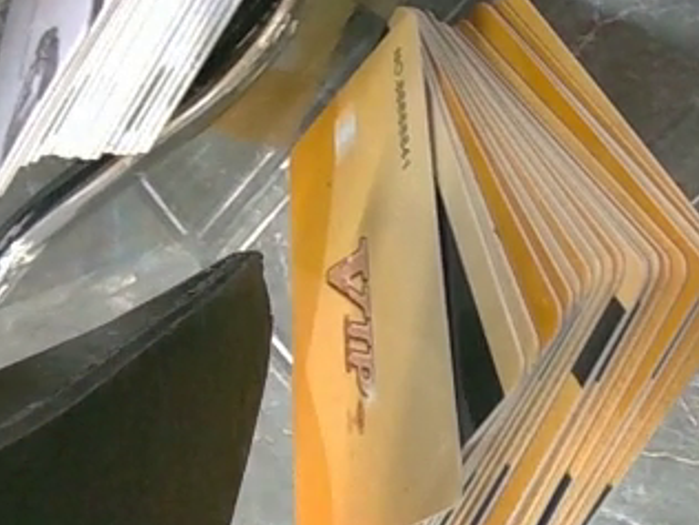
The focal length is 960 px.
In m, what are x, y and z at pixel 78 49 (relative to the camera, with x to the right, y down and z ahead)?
(-0.040, -0.033, 0.156)

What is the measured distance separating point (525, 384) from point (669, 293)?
23mm

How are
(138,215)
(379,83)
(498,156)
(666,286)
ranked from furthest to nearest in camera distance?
(138,215) → (379,83) → (498,156) → (666,286)

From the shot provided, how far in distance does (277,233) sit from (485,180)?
3.47 inches

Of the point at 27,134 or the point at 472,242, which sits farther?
the point at 27,134

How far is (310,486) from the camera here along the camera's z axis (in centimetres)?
16.7

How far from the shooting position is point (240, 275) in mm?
141

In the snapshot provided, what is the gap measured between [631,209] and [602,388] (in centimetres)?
2.6

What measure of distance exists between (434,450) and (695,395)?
2.68 inches

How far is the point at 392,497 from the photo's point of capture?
0.481 ft

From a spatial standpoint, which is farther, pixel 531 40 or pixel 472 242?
pixel 531 40

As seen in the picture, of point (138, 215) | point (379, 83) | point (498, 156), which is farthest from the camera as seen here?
point (138, 215)

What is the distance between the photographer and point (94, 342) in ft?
0.372

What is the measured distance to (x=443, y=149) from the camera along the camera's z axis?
15.1cm

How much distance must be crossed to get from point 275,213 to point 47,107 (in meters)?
0.068

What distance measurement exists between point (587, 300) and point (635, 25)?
70 millimetres

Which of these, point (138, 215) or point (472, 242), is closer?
point (472, 242)

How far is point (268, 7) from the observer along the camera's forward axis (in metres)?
0.161

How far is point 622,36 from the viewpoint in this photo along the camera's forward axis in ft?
0.556

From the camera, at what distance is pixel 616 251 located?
124 mm

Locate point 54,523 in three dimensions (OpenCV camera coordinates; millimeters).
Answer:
(-25, 23, 95)

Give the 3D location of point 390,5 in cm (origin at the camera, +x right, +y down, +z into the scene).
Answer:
(0.9, -5.2, 19.3)

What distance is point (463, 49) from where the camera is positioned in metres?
0.166
